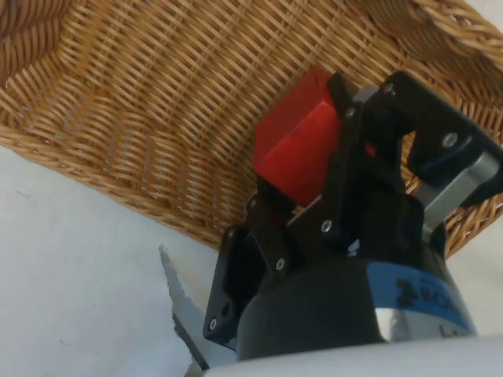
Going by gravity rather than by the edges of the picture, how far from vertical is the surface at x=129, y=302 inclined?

90 deg

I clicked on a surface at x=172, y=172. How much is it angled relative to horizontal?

72 deg

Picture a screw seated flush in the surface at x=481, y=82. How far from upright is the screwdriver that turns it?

62 deg

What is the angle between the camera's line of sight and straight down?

34 deg

